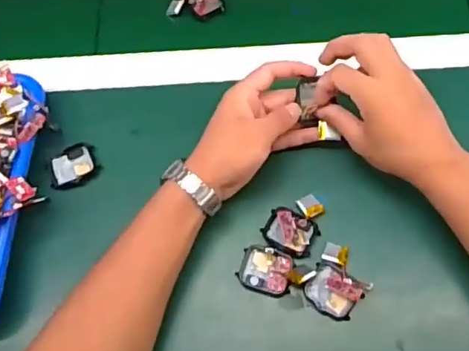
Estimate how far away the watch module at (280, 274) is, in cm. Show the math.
Edge pixels: (244, 249), (314, 276)
Physical size ~ 6.5 cm
Size in pixels = sqrt((314 - 244)**2 + (276 - 249)**2) = 75 px
Focal length ~ 530 px
Depth = focal length * physical size / size in pixels = 530 * 6.5 / 75 = 45.9 cm
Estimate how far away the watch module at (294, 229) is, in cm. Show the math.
Edge pixels: (271, 210), (320, 235)
Physical size ~ 5.0 cm
Size in pixels = sqrt((320 - 271)**2 + (235 - 210)**2) = 55 px
Depth = focal length * physical size / size in pixels = 530 * 5.0 / 55 = 48.2 cm
